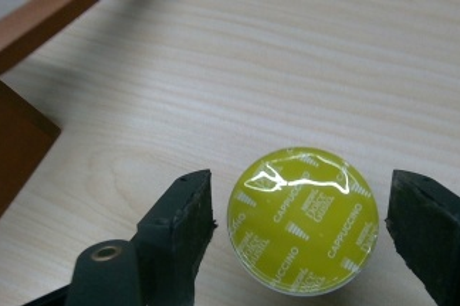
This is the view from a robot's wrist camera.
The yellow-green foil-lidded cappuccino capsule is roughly 45 millimetres across.
